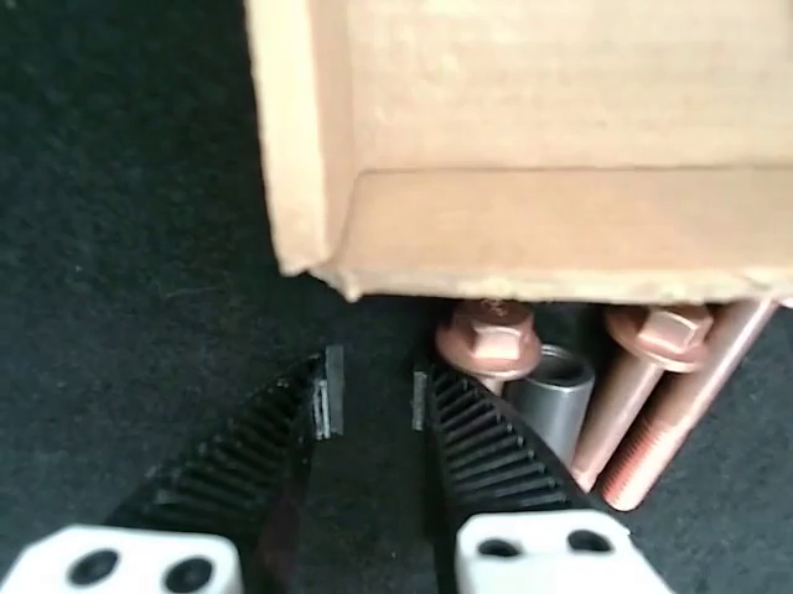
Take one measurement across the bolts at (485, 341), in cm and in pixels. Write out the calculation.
Real span ~ 2.1 cm
Edge pixels: (435, 341), (540, 341)
Apparent span = 540 - 435 = 105 px
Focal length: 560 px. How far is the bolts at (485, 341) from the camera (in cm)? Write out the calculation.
Distance from the camera = focal length * real span / apparent span = 560 * 2.1 / 105 = 11.2 cm
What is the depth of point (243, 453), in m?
0.096
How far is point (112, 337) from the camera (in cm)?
13.3
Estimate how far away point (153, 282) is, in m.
0.127
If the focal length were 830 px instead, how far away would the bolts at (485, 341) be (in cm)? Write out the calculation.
Distance from the camera = focal length * real span / apparent span = 830 * 2.1 / 105 = 16.6 cm
